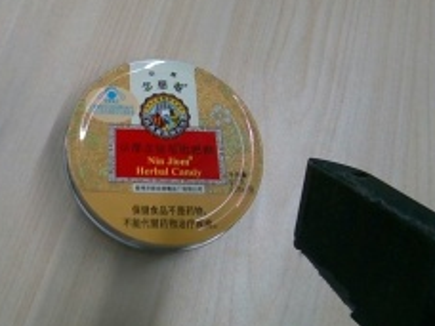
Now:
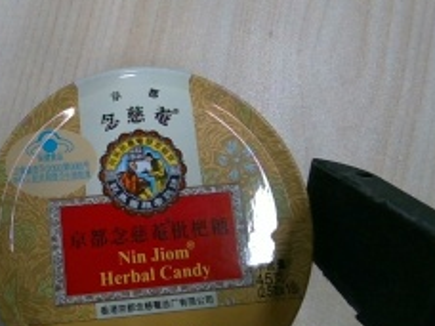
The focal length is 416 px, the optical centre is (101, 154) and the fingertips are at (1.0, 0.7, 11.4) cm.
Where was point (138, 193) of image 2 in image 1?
[161, 126]
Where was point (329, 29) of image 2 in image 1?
[283, 64]
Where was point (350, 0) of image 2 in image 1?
[296, 49]
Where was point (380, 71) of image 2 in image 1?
[315, 92]
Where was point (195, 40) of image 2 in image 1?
[199, 54]
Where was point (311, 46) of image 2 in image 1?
[272, 72]
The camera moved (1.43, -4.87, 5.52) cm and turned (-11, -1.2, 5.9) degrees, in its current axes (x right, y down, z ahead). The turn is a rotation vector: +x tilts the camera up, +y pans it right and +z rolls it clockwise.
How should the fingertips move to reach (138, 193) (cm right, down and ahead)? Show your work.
In image 1: (161, 126)
Lens distortion: small
Without the rotation = (161, 126) rotated by (11, 1.2, -5.9) degrees = (165, 37)
Disparity in y = 37 − 193 = -156 px
Pixels from centre = 37 − 154 = -117 px
Depth = (focal length × move down − pixels from centre × move ahead) ÷ disparity = (416 × (-4.87) − (-117) × 5.52) ÷ (-156) = (-2025.92 − (-645.84)) ÷ (-156) = -1380.08 ÷ (-156) = 8.8 cm
Right of the camera = (x − centre x) × depth ÷ focal length = (138 − 101) × 8.8 ÷ 416 = 0.8 cm
Down from the camera = (y − centre y) × depth ÷ focal length = (193 − 154) × 8.8 ÷ 416 = 0.8 cm
From the fingertips = (right, down, depth) − fingertips = (0.8, 0.8, 8.8) − (1.0, 0.7, 11.4) = (-0.2, 0.1, -2.6) cm
Between the fingers? yes
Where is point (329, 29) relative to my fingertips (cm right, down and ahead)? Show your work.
In image 1: (283, 64)
Lens distortion: small
Without the rotation = (283, 64) rotated by (11, 1.2, -5.9) degrees = (291, -46)
Disparity in y = -46 − 29 = -75 px
Pixels from centre = -46 − 154 = -200 px
Depth = (focal length × move down − pixels from centre × move ahead) ÷ disparity = (416 × (-4.87) − (-200) × 5.52) ÷ (-75) = (-2025.92 − (-1104)) ÷ (-75) = -921.92 ÷ (-75) = 12.3 cm
Right of the camera = (x − centre x) × depth ÷ focal length = (329 − 101) × 12.3 ÷ 416 = 6.7 cm
Down from the camera = (y − centre y) × depth ÷ focal length = (29 − 154) × 12.3 ÷ 416 = -3.7 cm
From the fingertips = (right, down, depth) − fingertips = (6.7, -3.7, 12.3) − (1.0, 0.7, 11.4) = (5.7, -4.4, 0.9) cm
Between the fingers? no
